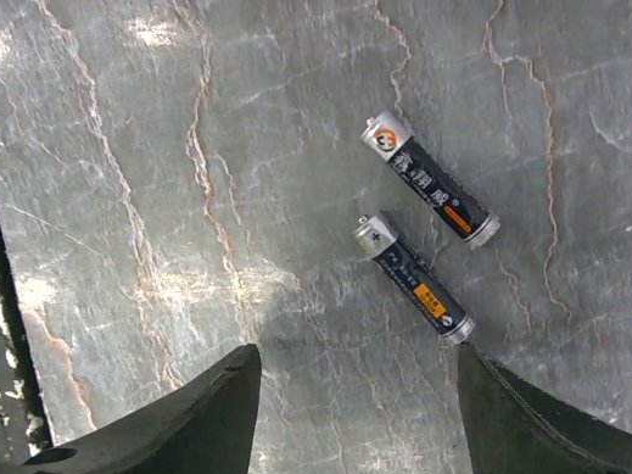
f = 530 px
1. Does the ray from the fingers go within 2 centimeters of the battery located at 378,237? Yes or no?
No.
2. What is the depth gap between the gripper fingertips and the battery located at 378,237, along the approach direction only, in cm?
1.7 centimeters.
